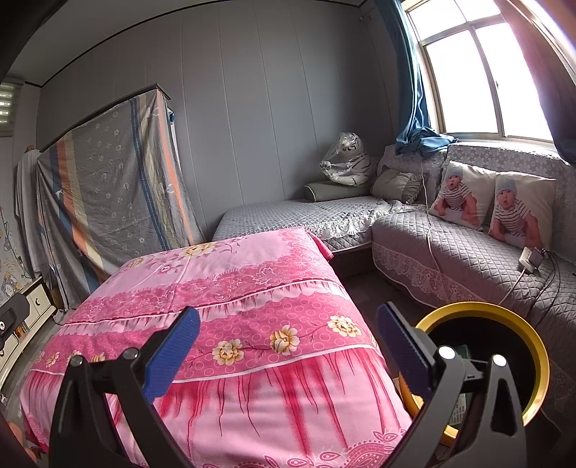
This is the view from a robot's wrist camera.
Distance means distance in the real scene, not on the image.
1. Measure pixel (213, 121) to pixel (415, 349), straight line. A rough figure will do. Answer in a sentence.
Pixel (213, 121) and pixel (415, 349) are 216 centimetres apart.
2. depth from camera for pixel (182, 370)
A rough figure will do. Answer in a sentence.
Along the camera's viewing axis, pixel (182, 370) is 24 centimetres out.
3. Looking at this photo, what's the depth of pixel (213, 121)? A rough figure will do. Answer in a sentence.
Relative to the camera, pixel (213, 121) sits at a depth of 173 centimetres.
4. Checking: how far is pixel (160, 204) from my camera right now? A rough figure will do. Answer in a sentence.
As far as I can tell, pixel (160, 204) is 139 centimetres from the camera.
5. Of pixel (251, 230) and pixel (415, 349), is the latter farther from the camera?
no
6. From the camera, how far is pixel (129, 196)? A rough figure will do. Answer in a sentence.
As far as I can tell, pixel (129, 196) is 130 centimetres from the camera.
